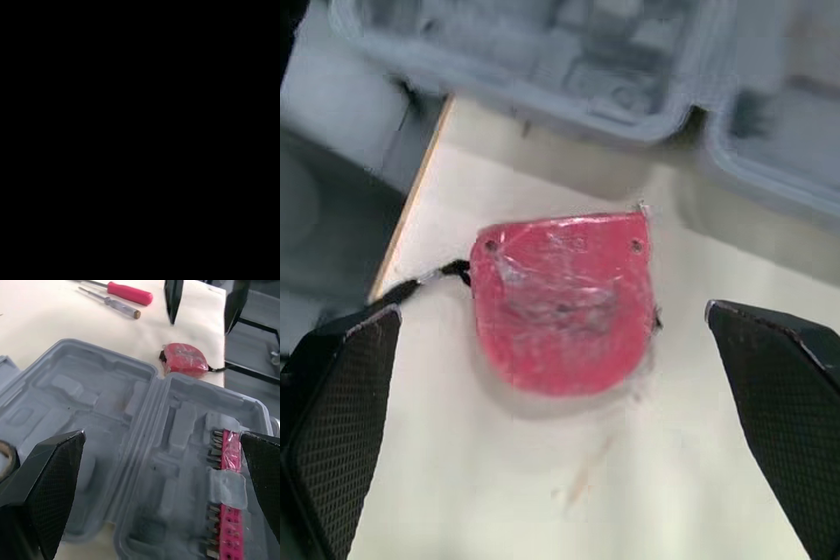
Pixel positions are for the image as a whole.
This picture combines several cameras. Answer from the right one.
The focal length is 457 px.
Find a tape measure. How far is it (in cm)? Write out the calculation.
Pixel: (563, 299)
Endpoints: (475, 315), (653, 298)
Size in pixels = √((653 - 475)² + (315 - 298)²) = 179 px
Actual size ≈ 5.6 cm
Distance = focal length · actual size / size in pixels = 457 · 5.6 / 179 = 14.3 cm
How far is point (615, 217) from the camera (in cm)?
14.3
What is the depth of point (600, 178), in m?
0.155
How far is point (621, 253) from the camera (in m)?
0.142
